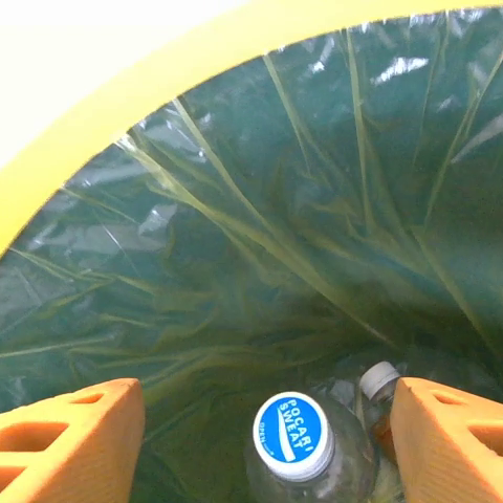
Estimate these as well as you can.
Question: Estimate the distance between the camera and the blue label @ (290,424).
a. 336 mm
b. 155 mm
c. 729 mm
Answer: b

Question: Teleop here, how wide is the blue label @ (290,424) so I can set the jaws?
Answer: 23 mm

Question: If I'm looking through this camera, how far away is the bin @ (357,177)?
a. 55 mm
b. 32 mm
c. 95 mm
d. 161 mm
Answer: d

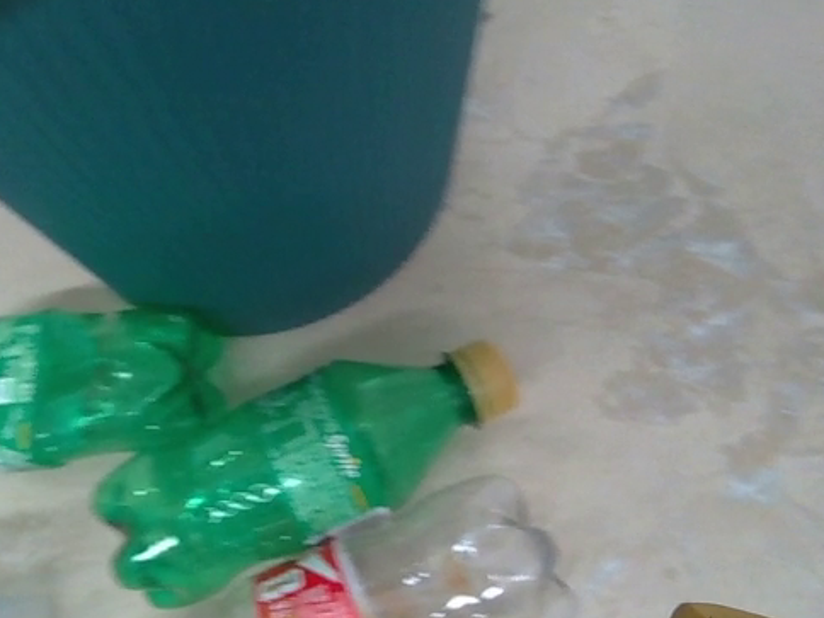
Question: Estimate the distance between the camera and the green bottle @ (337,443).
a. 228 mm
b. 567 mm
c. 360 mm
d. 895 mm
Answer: a

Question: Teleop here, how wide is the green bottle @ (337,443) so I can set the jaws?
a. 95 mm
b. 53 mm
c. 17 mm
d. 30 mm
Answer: b

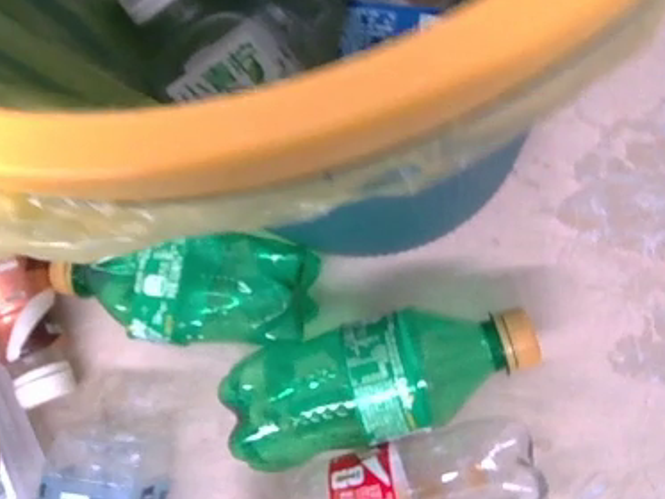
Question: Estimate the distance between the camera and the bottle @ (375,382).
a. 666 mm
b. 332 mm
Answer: b

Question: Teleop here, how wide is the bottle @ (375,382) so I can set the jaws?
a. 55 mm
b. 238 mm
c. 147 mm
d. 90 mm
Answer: a

